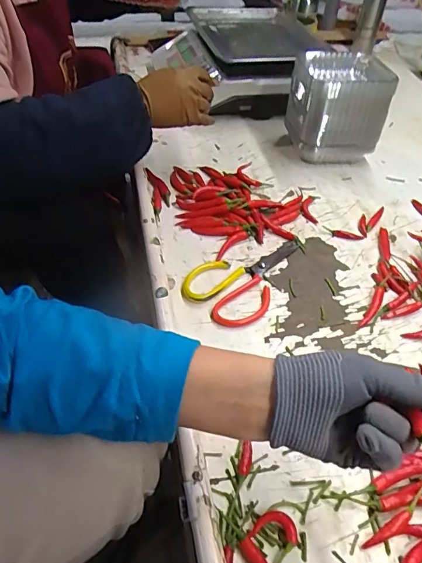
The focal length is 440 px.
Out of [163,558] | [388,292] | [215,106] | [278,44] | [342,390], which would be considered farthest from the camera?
[278,44]

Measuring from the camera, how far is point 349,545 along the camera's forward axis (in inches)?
13.27

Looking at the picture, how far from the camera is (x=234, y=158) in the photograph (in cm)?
76.0

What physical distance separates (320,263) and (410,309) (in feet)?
0.40

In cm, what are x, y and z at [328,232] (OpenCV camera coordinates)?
(16.5, -7.0, 61.5)

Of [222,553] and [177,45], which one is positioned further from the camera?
[177,45]

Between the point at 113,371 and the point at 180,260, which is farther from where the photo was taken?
the point at 180,260

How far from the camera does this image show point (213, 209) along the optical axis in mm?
614

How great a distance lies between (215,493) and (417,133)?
2.613ft

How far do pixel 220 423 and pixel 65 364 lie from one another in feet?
0.37

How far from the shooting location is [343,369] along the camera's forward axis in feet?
0.91

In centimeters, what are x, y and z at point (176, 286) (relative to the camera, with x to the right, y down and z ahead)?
(-4.2, 0.6, 52.2)

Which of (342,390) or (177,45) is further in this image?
(177,45)

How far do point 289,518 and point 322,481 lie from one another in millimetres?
48

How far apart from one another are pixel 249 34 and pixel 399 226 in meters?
0.61

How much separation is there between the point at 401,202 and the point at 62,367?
58.3cm

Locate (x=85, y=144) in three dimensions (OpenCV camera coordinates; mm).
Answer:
(-171, -185, 591)

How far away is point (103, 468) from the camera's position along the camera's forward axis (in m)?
0.34

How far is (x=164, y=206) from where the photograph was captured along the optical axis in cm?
63.6

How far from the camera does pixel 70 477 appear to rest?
329 millimetres

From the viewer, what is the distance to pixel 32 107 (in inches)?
21.47

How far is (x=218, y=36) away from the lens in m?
1.02

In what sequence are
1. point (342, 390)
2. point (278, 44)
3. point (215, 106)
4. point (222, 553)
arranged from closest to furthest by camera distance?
point (342, 390)
point (222, 553)
point (215, 106)
point (278, 44)
